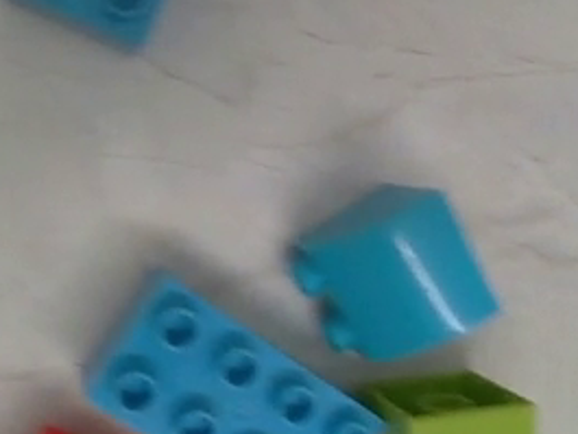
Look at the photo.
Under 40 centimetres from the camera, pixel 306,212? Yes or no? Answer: Yes.
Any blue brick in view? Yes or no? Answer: Yes.
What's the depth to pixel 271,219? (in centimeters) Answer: About 20.6 centimetres.
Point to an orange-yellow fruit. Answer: No orange-yellow fruit in view.
